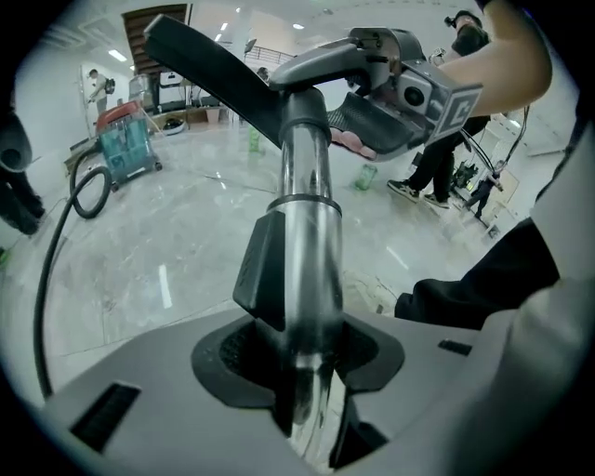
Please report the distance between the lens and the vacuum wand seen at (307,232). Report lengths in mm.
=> 79 millimeters
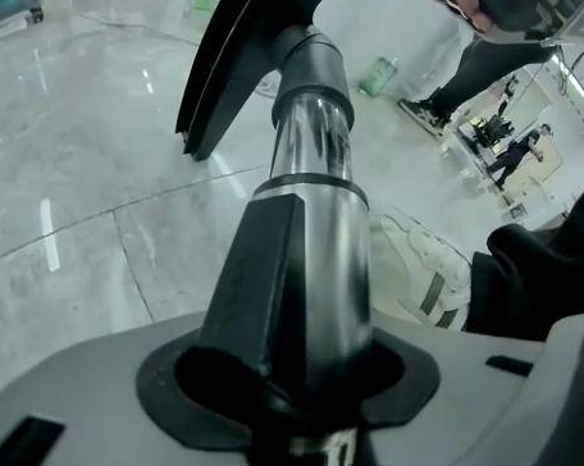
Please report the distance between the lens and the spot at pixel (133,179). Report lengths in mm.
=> 144 millimeters
